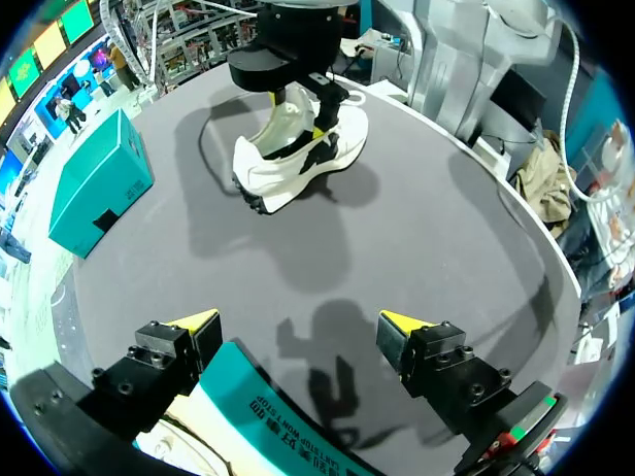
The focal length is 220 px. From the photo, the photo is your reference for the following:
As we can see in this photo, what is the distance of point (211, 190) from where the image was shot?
14.74 inches

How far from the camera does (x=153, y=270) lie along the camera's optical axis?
30.7cm

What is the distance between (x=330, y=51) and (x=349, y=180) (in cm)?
23.5

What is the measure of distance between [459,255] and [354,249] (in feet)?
0.606

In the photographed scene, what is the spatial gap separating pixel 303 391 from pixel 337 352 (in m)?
0.071

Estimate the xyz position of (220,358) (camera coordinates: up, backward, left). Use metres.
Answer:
(-0.132, -0.196, 0.105)

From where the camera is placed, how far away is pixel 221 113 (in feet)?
1.622

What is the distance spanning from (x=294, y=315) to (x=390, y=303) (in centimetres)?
13.3

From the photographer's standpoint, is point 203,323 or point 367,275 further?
point 367,275

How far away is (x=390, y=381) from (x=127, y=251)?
20.65 inches

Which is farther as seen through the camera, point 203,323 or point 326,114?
point 326,114

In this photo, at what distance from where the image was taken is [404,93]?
36.26 inches

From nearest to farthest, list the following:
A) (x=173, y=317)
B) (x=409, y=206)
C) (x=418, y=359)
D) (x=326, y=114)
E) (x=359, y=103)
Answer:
1. (x=418, y=359)
2. (x=326, y=114)
3. (x=173, y=317)
4. (x=409, y=206)
5. (x=359, y=103)

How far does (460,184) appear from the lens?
0.373 m

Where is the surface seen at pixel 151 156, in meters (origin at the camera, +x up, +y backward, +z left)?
(0.227, -0.442, 0.458)

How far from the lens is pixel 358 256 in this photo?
12.40 inches

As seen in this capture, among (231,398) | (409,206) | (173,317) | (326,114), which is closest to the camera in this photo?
(231,398)

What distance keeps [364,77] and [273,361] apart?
2.547m

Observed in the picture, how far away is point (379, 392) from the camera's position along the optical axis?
231 millimetres

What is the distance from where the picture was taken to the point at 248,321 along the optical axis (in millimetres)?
276

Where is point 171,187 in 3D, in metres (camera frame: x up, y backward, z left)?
(0.110, -0.385, 0.313)

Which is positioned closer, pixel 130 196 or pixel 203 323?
pixel 203 323

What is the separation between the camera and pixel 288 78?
164 mm
